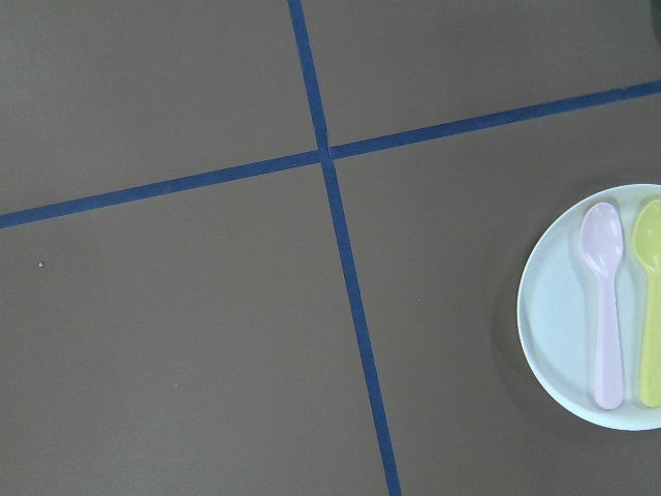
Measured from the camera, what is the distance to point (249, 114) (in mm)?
372

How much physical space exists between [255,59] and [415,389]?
28.9cm

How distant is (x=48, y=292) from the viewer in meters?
0.379

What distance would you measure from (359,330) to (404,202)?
108mm

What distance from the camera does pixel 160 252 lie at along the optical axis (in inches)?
14.88

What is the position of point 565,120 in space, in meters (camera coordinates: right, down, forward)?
(0.184, -0.102, 0.375)

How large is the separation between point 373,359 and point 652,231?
0.239 m

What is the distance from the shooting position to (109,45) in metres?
0.368

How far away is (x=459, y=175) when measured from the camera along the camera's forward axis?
0.377 m

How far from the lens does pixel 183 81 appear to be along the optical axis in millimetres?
370

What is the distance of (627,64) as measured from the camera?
0.373 meters

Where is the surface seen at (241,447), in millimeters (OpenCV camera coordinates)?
(-72, 160, 388)

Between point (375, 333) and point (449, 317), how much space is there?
61mm

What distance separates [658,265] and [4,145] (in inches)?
20.35

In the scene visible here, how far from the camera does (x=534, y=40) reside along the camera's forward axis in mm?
371

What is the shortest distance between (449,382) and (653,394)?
16.2cm

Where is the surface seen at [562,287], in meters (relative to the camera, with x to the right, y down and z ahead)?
(0.183, 0.030, 0.379)

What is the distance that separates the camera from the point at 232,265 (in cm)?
37.9
